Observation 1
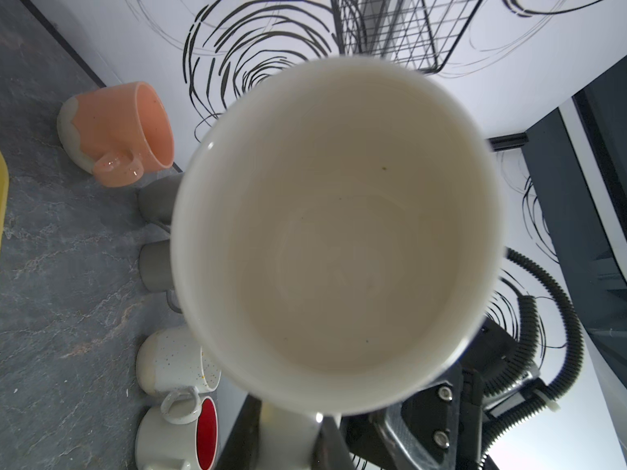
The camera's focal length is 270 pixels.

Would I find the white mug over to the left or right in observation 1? left
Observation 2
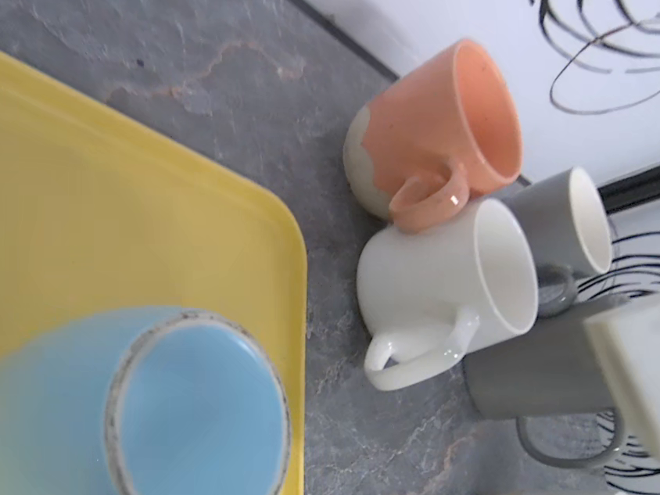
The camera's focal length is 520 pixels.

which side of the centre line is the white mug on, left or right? right
